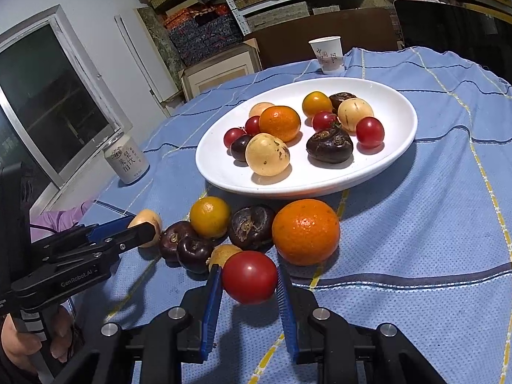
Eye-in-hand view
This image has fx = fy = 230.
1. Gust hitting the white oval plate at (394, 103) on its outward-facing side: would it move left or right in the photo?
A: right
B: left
B: left
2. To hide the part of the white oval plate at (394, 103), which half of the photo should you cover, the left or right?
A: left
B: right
B: right
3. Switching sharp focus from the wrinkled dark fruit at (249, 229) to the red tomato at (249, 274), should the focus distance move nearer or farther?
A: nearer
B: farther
A: nearer
